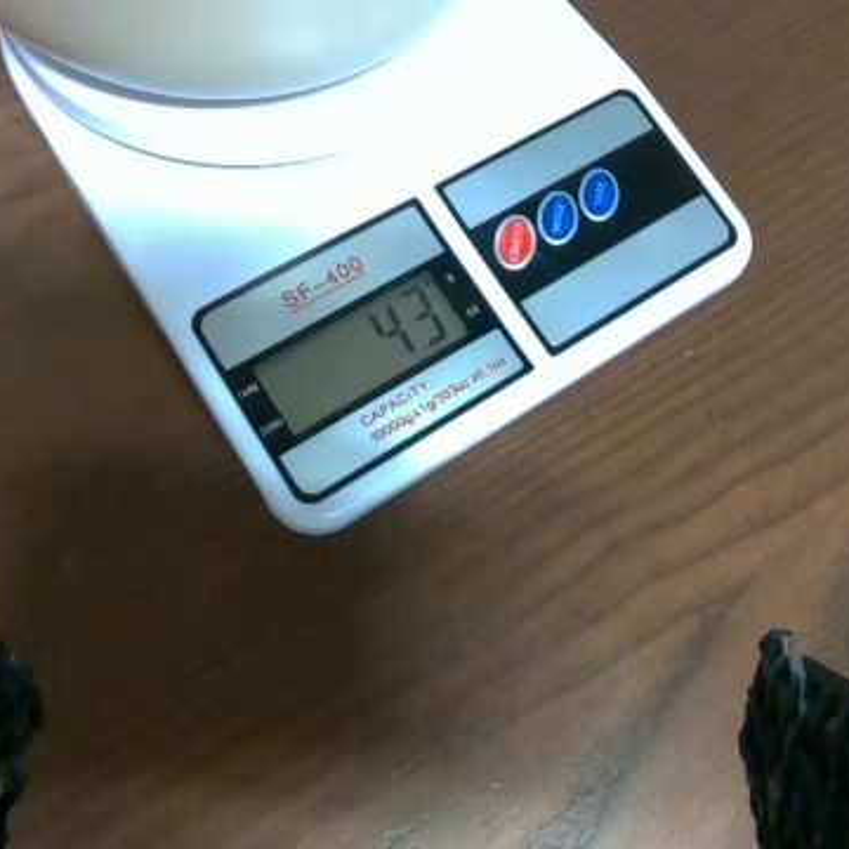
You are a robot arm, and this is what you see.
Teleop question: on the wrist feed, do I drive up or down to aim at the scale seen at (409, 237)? up
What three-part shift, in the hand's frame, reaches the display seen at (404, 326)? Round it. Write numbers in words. right by zero centimetres, up by one centimetre and forward by eleven centimetres
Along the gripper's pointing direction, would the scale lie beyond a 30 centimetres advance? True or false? false
